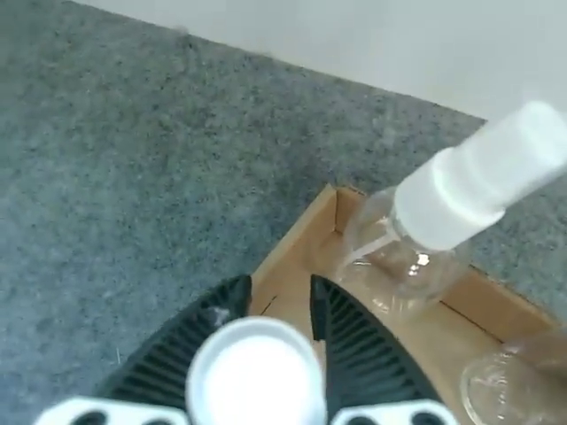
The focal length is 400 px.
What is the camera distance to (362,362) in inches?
3.61

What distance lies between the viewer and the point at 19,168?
237 mm

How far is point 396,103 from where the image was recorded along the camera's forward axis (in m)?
0.26

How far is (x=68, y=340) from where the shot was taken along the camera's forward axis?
0.646 ft

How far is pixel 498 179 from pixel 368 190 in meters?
0.15

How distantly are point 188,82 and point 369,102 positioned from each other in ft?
0.40

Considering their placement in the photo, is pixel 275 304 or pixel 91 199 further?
pixel 91 199

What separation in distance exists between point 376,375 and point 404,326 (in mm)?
120

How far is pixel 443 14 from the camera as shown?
0.21 metres

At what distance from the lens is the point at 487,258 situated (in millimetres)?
218

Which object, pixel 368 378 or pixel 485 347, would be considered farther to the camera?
pixel 485 347

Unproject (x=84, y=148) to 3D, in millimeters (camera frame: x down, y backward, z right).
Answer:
(-39, -243, -126)

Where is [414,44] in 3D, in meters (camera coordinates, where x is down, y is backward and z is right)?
(-0.097, -0.231, 0.070)

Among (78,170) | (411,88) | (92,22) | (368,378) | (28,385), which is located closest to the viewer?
(368,378)

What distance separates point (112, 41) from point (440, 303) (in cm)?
27.2

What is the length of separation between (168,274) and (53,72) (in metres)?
0.17

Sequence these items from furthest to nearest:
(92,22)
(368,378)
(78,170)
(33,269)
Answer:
(92,22)
(78,170)
(33,269)
(368,378)

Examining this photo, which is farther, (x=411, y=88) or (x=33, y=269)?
(x=411, y=88)

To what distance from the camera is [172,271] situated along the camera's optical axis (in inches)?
8.35

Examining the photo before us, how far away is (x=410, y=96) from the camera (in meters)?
0.26

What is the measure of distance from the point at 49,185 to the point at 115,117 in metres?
0.06

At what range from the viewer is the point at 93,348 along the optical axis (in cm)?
19.5

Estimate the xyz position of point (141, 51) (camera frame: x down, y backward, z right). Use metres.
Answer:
(-0.111, -0.276, -0.105)
